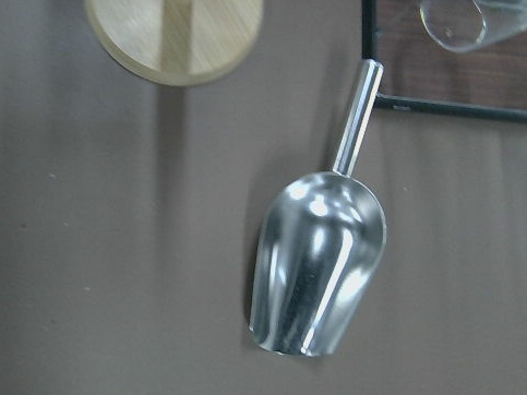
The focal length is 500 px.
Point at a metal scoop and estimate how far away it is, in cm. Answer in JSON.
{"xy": [321, 244], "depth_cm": 39.3}
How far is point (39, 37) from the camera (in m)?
0.403
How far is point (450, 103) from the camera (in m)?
0.461
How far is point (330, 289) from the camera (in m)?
0.396
